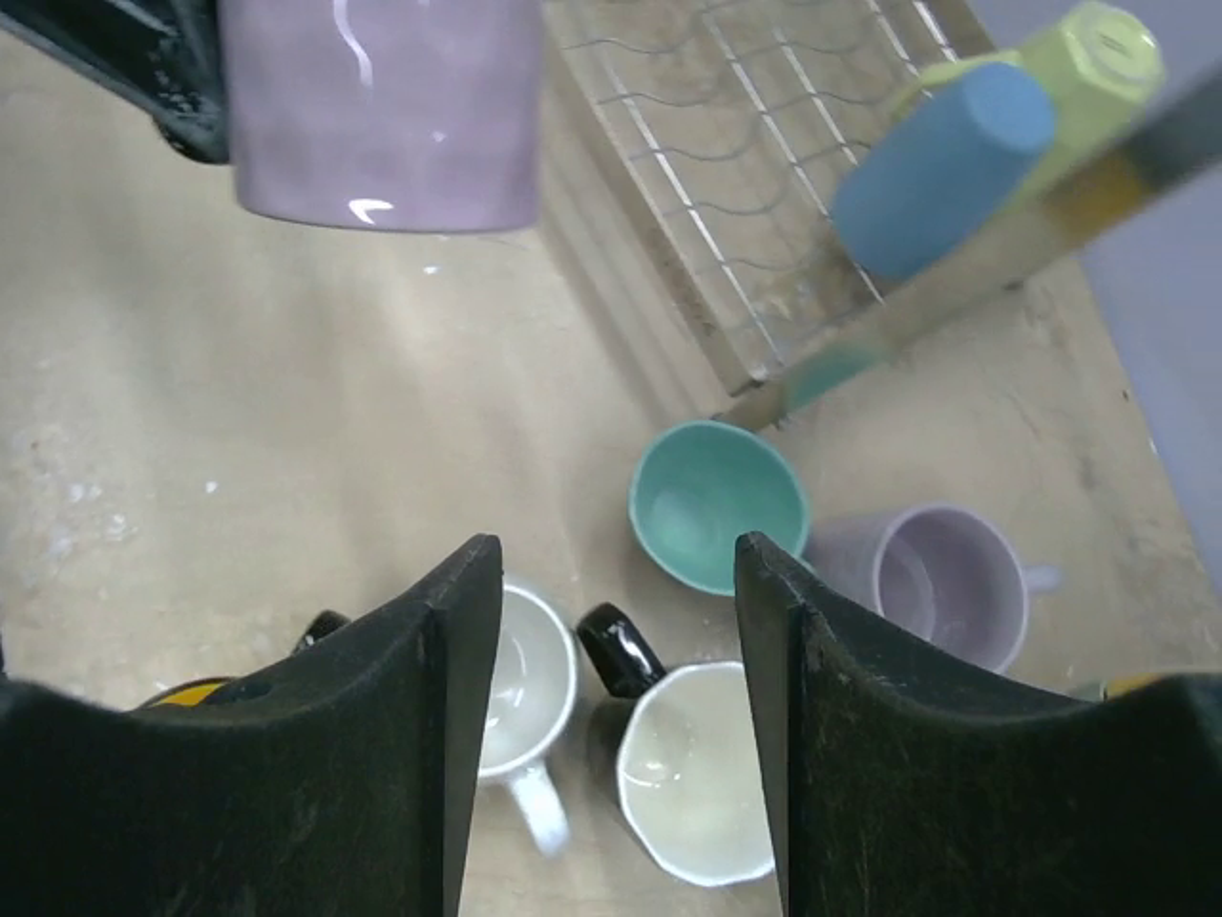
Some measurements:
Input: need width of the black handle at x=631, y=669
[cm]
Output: 3.9 cm
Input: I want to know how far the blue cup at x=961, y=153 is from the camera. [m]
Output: 0.362 m
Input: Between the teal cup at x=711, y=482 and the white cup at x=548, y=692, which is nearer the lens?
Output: The white cup
